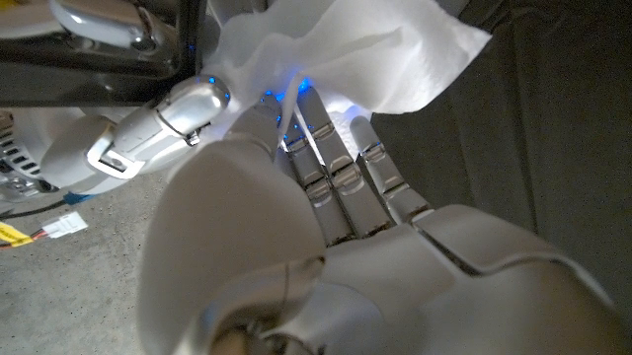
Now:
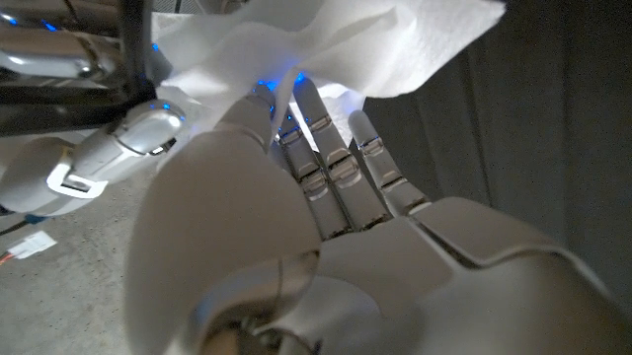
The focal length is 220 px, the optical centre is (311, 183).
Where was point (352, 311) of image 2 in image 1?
moved
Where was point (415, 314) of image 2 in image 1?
moved
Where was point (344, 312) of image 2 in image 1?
moved
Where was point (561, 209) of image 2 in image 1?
out of view
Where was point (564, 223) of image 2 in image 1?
out of view
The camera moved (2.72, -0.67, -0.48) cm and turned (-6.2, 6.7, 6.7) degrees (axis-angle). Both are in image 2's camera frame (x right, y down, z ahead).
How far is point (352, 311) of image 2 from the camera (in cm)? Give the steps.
Same point in image 1: it moved, so can't triangulate
Estimated depth: about 5.3 cm
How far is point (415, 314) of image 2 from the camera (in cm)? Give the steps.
Same point in image 1: it moved, so can't triangulate
Estimated depth: about 5.2 cm
